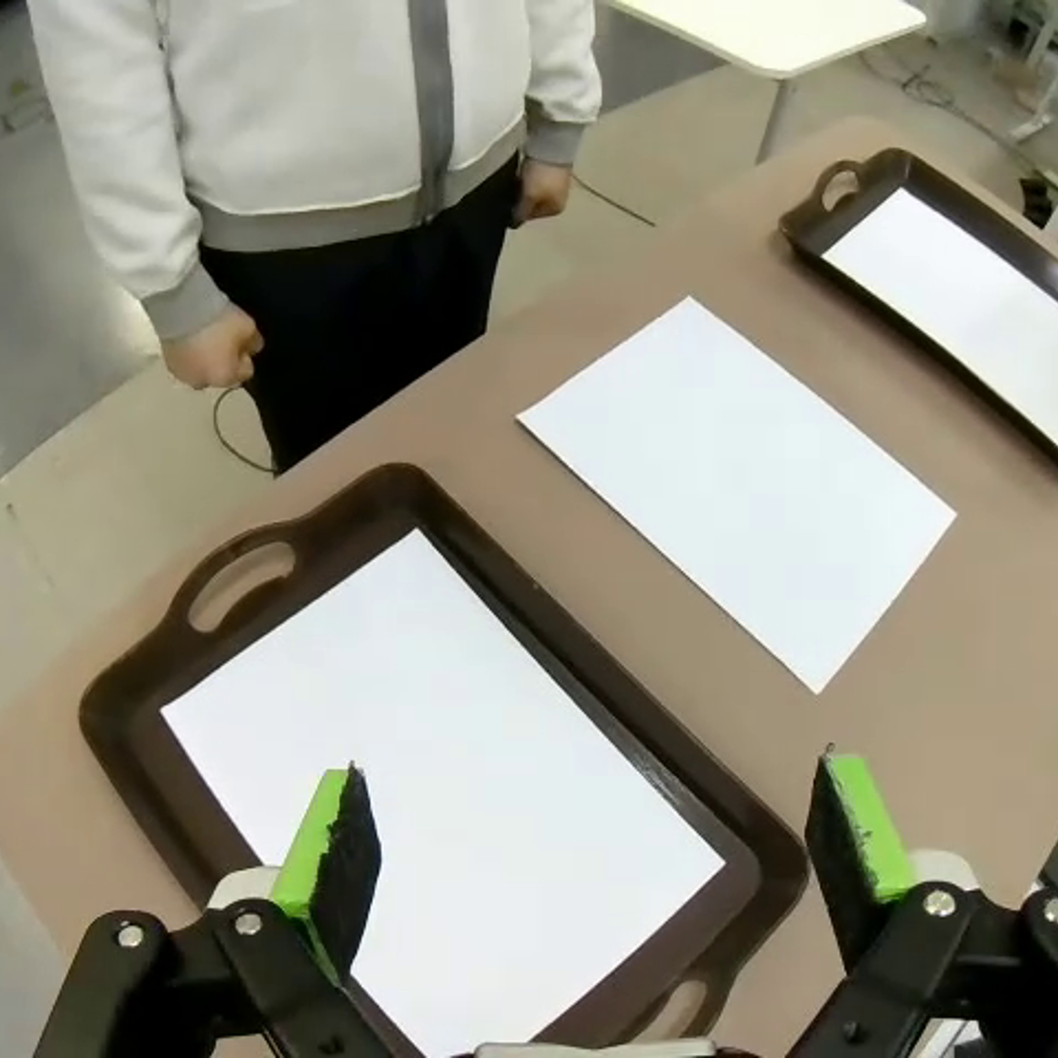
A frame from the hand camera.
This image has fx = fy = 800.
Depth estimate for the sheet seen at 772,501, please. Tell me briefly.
Around 585 mm.
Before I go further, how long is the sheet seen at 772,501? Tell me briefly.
About 294 mm.
